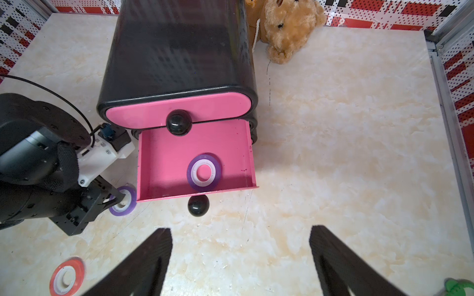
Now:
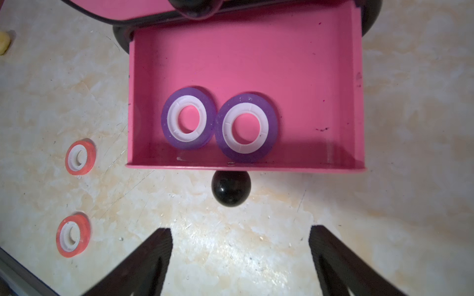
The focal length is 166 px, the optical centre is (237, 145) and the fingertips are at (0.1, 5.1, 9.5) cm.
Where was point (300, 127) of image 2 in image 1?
[233, 170]
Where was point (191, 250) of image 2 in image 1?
[174, 266]
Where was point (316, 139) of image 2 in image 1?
[241, 175]
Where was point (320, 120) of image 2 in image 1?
[242, 166]
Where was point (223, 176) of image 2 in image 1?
[194, 200]
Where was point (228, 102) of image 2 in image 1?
[193, 160]
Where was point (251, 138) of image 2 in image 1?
[207, 177]
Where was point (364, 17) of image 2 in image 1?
[251, 124]
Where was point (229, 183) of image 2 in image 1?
[197, 205]
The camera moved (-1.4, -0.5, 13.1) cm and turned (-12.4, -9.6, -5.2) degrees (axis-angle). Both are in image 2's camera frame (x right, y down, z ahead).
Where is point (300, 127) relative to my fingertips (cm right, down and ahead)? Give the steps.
Same point in image 1: (233, 170)
Lens distortion: small
Without the rotation = (233, 170) rotated by (12.4, 9.6, 5.2) degrees = (260, 135)
Parallax in x = 260 - 300 = -40 px
Pixels from centre = 260 - 237 = 23 px
Depth = (focal length · move right - pixels from centre · move ahead) / parallax = (166 · (-1.4) - 23 · 13.1) / (-40) = (-232.4 - 301.3) / (-40) = -533.7 / (-40) = 13.3 cm
Right of the camera = (x - centre x) · depth / focal length = (300 - 237) · 13.3 / 166 = 5.0 cm
Down from the camera = (y - centre y) · depth / focal length = (127 - 145) · 13.3 / 166 = -1.4 cm
Offset = (right, down, depth) - fingertips = (5.0, -1.4, 13.3) - (0.1, 5.1, 9.5) = (4.9, -6.5, 3.8) cm
Would closing now pinch that exact spot? no
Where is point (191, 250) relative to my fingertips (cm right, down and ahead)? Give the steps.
Same point in image 1: (174, 266)
Lens distortion: small, but non-square pixels can throw off triangulation
Estimated depth ≈ 21.3 cm
Right of the camera ≈ -5.9 cm
Down from the camera ≈ 12.5 cm
Offset = (right, down, depth) - fingertips = (-5.9, 12.5, 21.3) - (0.1, 5.1, 9.5) = (-6.0, 7.4, 11.8) cm
Would closing now pinch that exact spot? no
